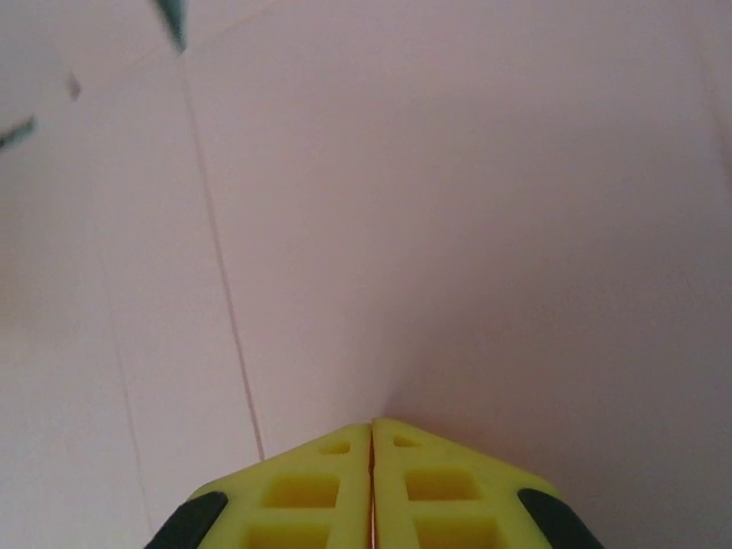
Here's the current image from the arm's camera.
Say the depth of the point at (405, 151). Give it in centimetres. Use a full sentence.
The distance between the lens and the point at (405, 151) is 9.5 cm.
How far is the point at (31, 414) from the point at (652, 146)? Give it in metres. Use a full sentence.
The point at (31, 414) and the point at (652, 146) sit about 0.180 m from each other.
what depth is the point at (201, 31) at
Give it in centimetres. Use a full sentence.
Looking through the camera, the point at (201, 31) is about 11.4 cm away.
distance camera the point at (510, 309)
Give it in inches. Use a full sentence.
The distance from the camera to the point at (510, 309) is 3.3 in.
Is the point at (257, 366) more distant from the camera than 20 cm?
No.
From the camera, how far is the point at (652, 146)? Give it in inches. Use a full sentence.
The point at (652, 146) appears at a camera distance of 3.1 in.
